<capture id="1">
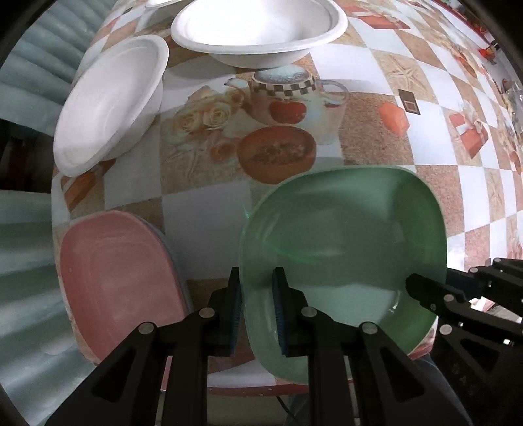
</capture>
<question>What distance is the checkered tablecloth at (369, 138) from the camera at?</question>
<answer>11.1 cm</answer>
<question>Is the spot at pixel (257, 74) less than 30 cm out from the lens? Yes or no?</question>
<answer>yes</answer>
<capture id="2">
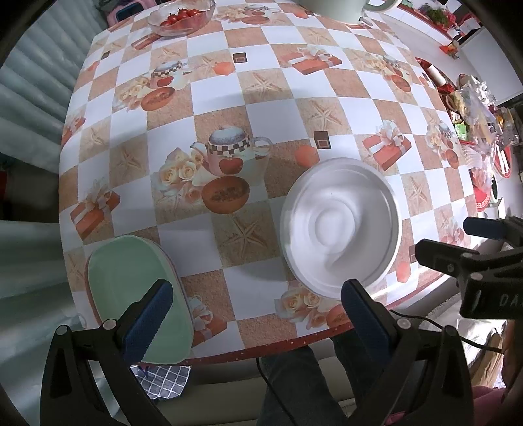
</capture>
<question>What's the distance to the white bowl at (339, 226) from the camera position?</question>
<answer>21.0 cm</answer>
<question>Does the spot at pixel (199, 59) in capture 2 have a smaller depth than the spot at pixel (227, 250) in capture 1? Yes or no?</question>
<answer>no</answer>
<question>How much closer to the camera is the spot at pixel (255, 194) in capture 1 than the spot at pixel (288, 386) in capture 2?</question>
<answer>18.1 cm</answer>
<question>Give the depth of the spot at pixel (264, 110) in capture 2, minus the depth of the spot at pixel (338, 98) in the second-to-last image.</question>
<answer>9.9 cm</answer>
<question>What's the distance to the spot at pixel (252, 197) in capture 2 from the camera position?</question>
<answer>20.5 cm</answer>
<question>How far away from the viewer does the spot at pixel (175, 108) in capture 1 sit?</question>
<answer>11.7 cm</answer>
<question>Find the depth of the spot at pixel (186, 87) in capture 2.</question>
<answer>20.5 cm</answer>
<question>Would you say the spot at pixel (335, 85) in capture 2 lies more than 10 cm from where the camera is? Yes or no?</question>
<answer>yes</answer>
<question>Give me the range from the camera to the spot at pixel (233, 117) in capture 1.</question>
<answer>11.5 cm</answer>
